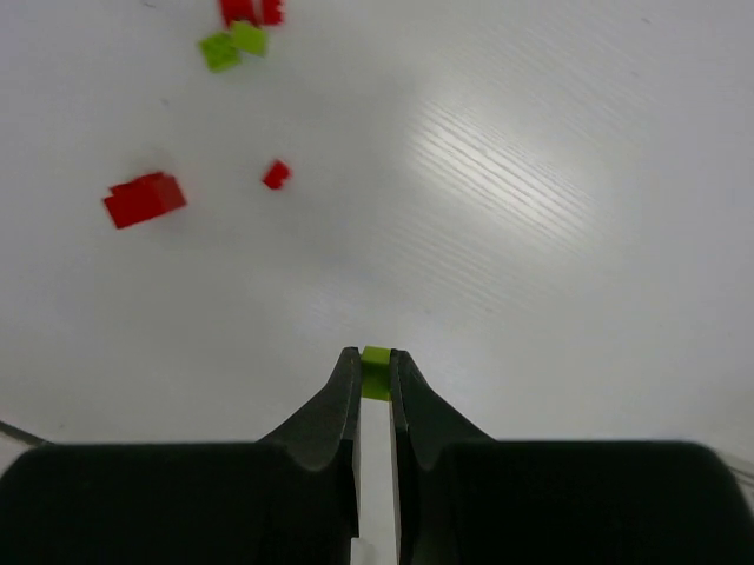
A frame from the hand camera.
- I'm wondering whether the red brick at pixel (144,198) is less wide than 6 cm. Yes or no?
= Yes
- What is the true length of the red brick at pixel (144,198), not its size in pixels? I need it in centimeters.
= 4.1
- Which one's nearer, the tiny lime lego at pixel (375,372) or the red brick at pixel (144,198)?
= tiny lime lego
